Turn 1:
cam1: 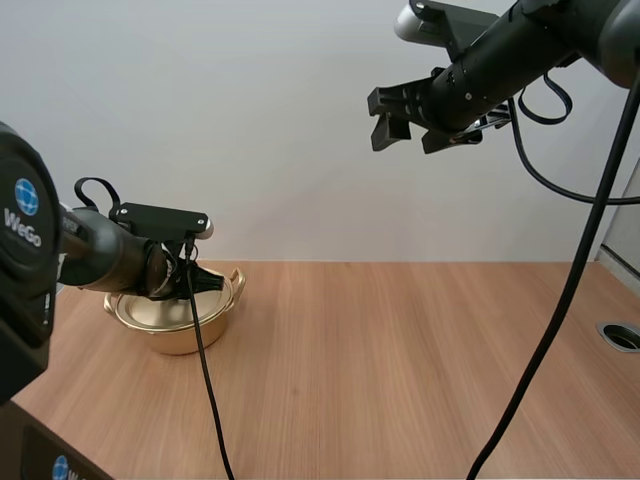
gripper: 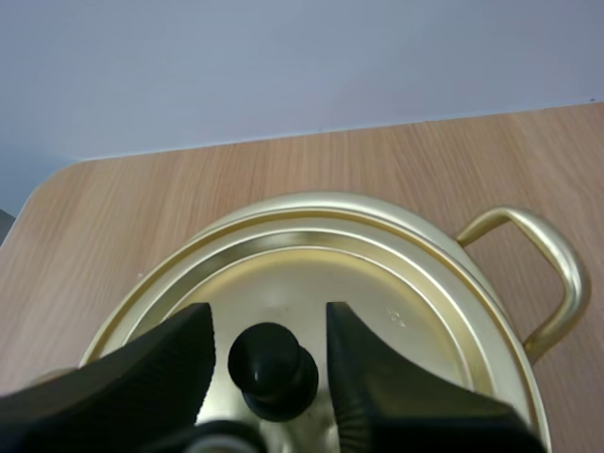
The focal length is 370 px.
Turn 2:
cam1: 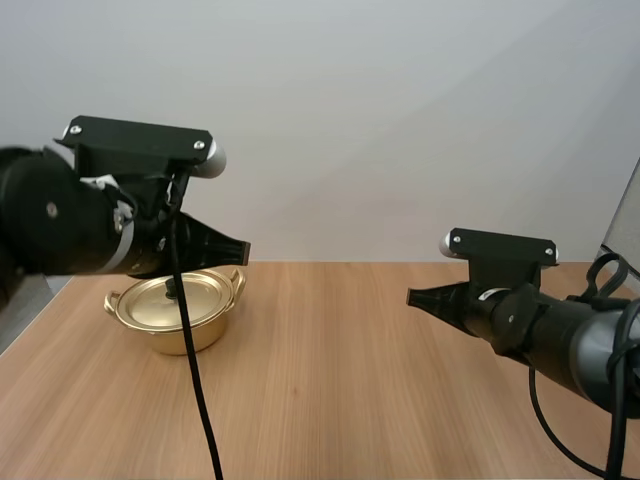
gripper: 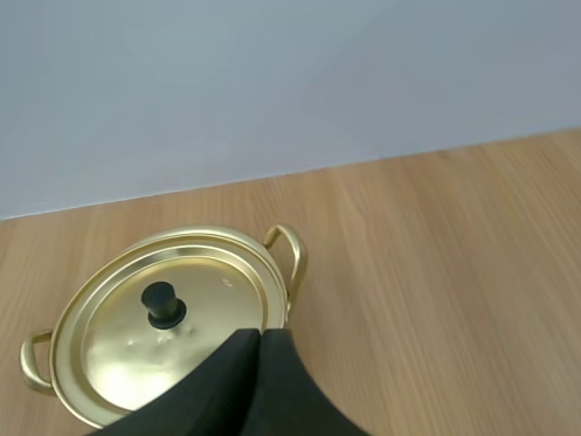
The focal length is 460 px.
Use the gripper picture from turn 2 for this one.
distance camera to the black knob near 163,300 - 319 mm.
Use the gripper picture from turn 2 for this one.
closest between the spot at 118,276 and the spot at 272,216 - The spot at 118,276.
